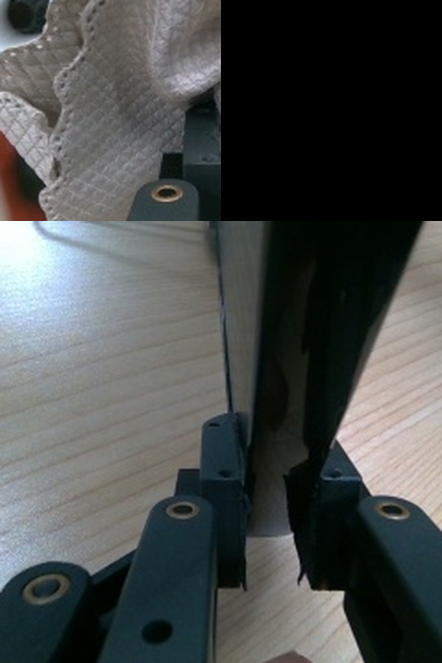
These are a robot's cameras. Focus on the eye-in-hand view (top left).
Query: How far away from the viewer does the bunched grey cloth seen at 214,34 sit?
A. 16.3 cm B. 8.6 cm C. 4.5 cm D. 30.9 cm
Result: B
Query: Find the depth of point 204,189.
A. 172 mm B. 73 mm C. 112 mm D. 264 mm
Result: B
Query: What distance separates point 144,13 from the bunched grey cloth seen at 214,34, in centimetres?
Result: 1.7 cm
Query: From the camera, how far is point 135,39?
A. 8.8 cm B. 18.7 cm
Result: A
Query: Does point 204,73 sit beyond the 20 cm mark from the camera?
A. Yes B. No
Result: B
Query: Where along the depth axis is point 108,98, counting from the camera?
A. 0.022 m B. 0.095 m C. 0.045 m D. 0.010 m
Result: B
